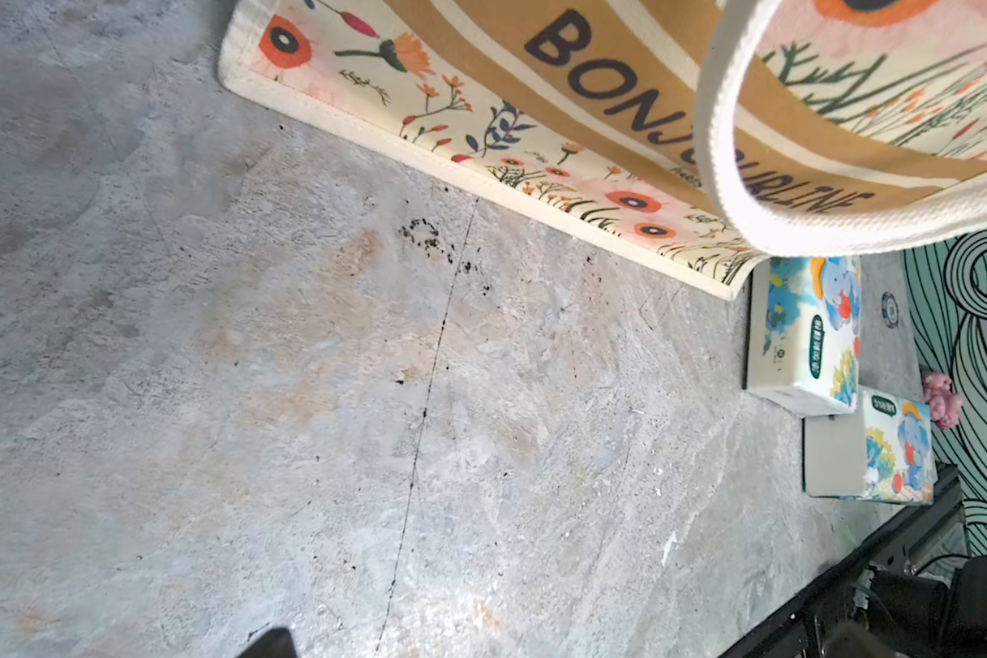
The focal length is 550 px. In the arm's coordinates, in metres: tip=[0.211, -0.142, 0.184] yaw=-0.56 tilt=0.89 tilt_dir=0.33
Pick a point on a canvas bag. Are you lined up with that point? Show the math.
Canvas bag: at (900, 30)
Spot straight below the gripper: (309, 524)
Offset right in the image ≈ 0.102 m
Offset up in the image ≈ 0.142 m
Image right, in the arm's axes = (cos(yaw), sin(yaw)) = (cos(-0.56), sin(-0.56)) = (0.847, -0.531)
Image up, in the arm's axes = (-sin(yaw), cos(yaw)) = (0.531, 0.847)
Move = offset right × image right + offset up × image up = 0.102 × (0.847, -0.531) + 0.142 × (0.531, 0.847) = (0.162, 0.066) m
New position = tip + move = (0.211, -0.142) + (0.162, 0.066) = (0.373, -0.076) m
Distance to move = √(0.162² + 0.066²) = 0.175 m
Lined up (within 0.02 m)? 0.175 ≥ 0.02, so no
